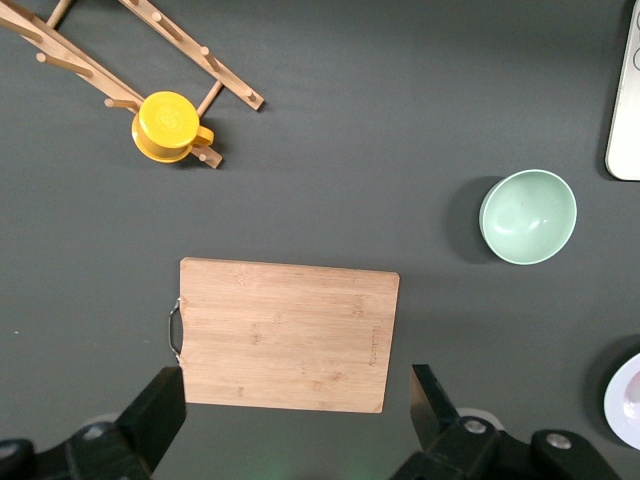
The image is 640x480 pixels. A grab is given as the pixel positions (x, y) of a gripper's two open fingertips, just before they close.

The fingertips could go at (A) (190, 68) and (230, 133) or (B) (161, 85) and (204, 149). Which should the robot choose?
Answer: B

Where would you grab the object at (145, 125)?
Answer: [[138, 103], [179, 164]]

